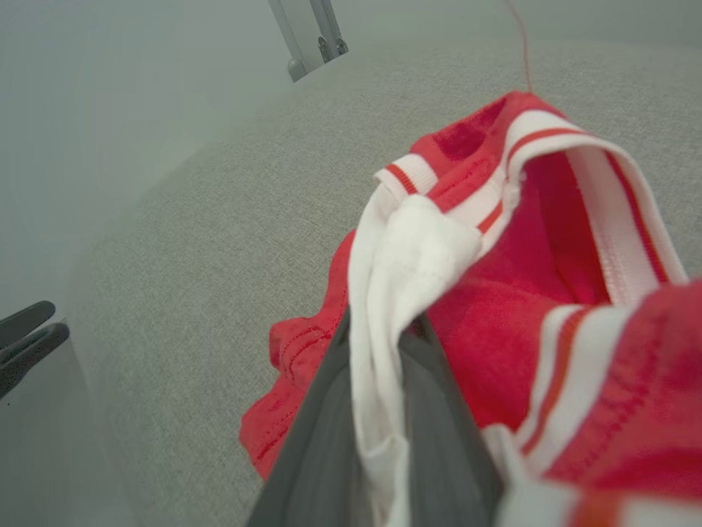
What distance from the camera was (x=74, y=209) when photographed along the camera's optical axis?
628mm

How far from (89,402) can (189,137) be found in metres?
0.669

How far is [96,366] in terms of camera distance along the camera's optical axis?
0.256 meters

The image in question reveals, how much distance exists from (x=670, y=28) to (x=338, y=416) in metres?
0.676

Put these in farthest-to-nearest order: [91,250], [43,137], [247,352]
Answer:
[43,137], [91,250], [247,352]

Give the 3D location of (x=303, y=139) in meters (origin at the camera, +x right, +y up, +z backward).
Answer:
(-0.043, 0.113, -0.328)

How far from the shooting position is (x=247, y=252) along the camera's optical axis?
25.1 cm

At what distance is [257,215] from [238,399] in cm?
13.7

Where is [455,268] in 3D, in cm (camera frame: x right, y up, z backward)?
(2.7, -0.1, -9.2)

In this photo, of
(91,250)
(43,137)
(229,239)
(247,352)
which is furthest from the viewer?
(43,137)

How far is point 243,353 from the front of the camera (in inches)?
7.94

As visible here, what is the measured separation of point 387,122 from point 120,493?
1.000 ft

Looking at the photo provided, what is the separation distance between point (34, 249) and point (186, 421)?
1.887 feet

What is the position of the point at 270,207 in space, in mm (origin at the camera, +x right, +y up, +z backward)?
(-59, 42, -275)

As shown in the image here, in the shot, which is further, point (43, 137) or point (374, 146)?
point (43, 137)

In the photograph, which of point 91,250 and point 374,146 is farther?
point 91,250

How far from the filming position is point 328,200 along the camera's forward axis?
253mm

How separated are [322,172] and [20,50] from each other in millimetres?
565

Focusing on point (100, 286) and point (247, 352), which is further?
point (100, 286)

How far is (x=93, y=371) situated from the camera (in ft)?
0.834

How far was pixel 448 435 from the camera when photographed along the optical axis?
0.059m

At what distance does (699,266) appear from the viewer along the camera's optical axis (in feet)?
0.454

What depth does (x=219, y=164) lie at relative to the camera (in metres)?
0.361
